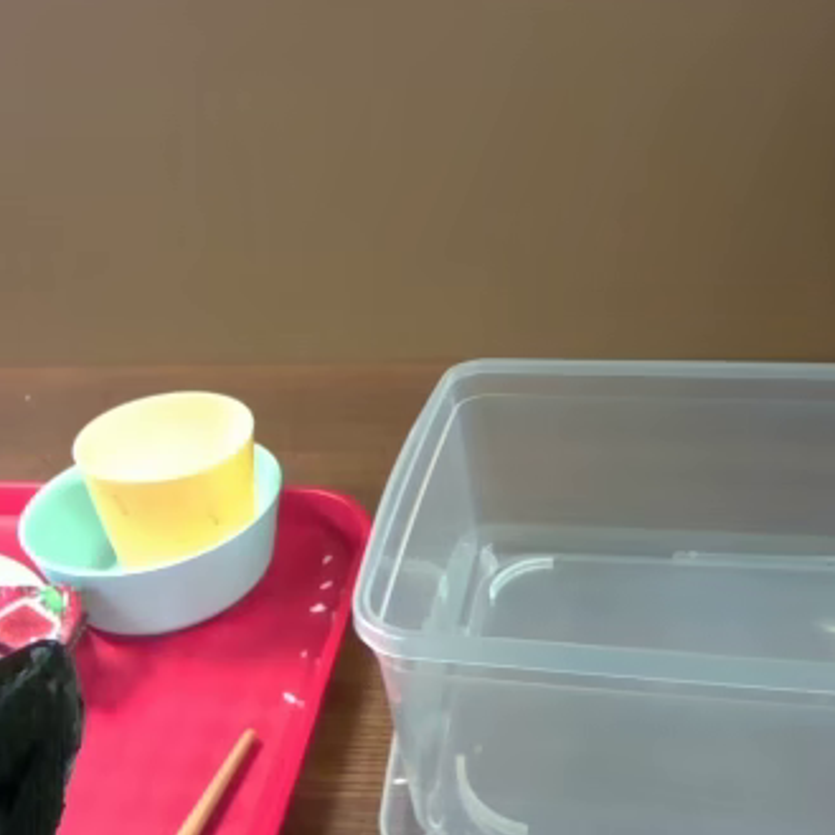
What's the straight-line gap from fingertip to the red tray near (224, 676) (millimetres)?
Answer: 284 mm
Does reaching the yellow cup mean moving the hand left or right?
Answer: Left
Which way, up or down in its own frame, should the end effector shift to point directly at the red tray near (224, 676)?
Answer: Down
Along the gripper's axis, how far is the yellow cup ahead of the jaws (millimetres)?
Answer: 240 mm
